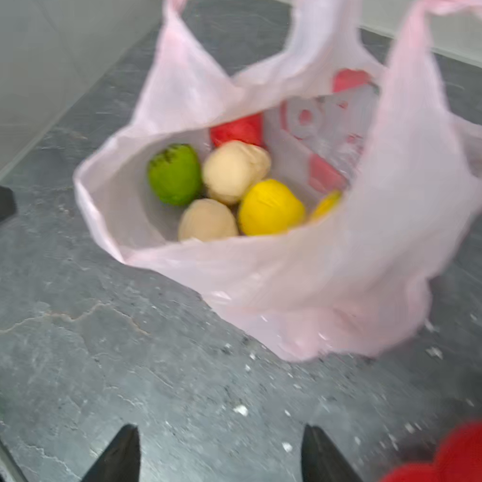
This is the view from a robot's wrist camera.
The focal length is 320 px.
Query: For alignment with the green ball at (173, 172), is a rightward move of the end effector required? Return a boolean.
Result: false
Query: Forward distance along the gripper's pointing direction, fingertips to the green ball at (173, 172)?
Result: 31.7 cm
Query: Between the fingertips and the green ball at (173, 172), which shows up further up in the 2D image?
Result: the green ball at (173, 172)
